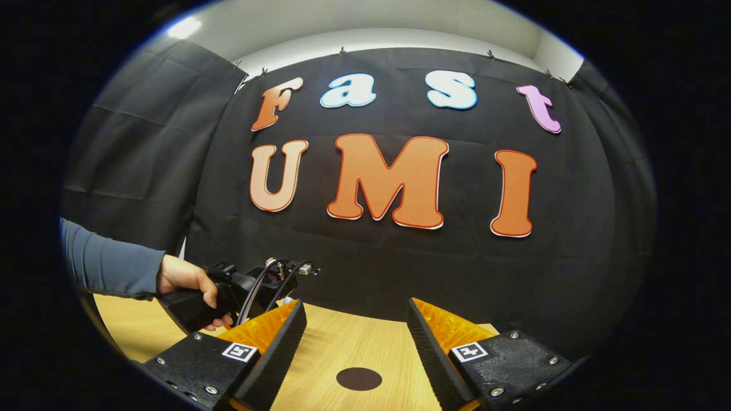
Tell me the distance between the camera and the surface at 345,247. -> Approx. 64.0cm.
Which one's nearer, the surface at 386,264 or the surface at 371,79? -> The surface at 386,264.
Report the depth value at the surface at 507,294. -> Approx. 46.0cm.
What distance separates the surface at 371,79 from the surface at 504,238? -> Approx. 83.5cm.
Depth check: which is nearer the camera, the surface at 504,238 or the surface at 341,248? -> The surface at 504,238.
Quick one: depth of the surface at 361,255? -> Approx. 62.1cm.
